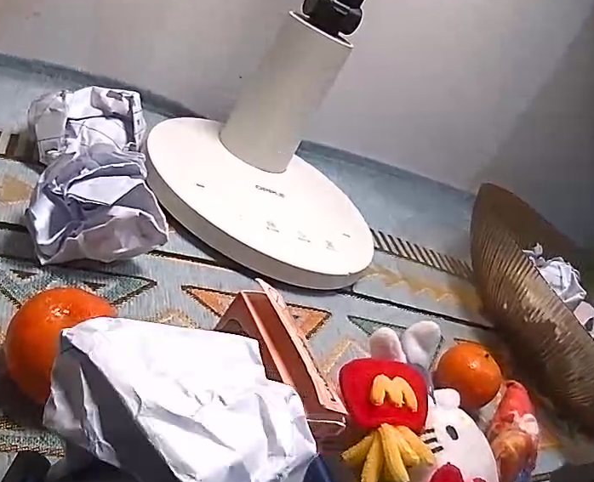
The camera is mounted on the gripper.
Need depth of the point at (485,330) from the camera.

About 39.5 cm

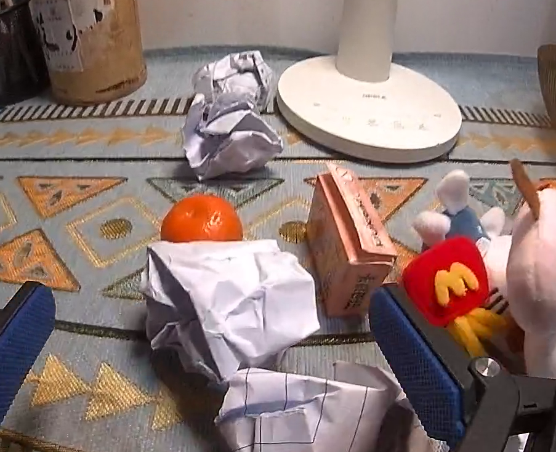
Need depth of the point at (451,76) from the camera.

About 37.2 cm

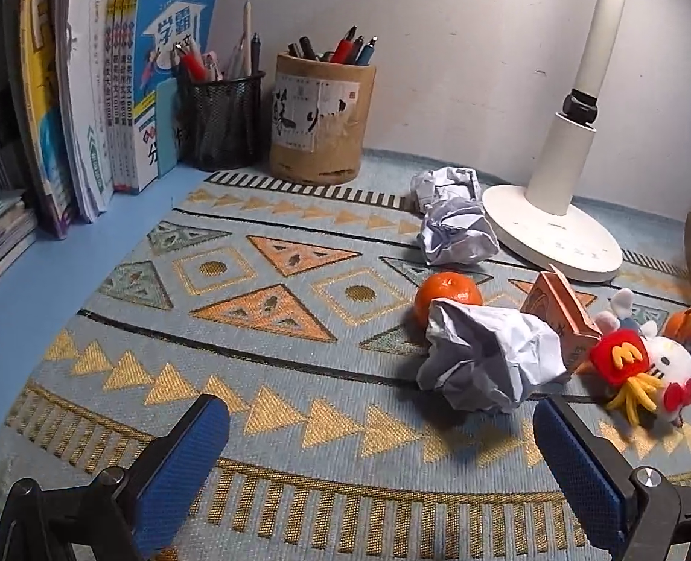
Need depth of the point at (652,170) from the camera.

About 35.2 cm

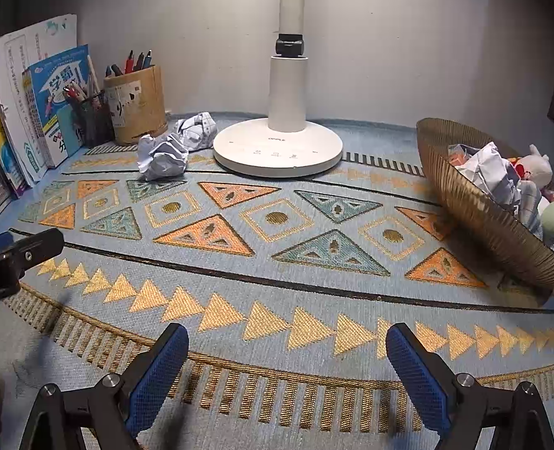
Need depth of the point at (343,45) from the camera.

About 29.6 cm

